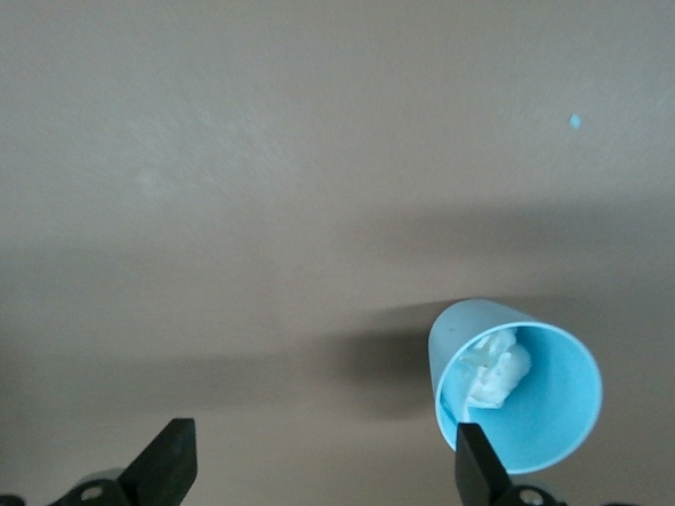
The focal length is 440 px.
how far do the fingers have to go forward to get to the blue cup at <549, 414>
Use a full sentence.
The approach-axis offset between the TCP and the blue cup at <549, 414> is 6.7 cm.

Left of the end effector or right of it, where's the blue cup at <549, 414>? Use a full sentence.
Compared with the jaws, the blue cup at <549, 414> is off to the right.

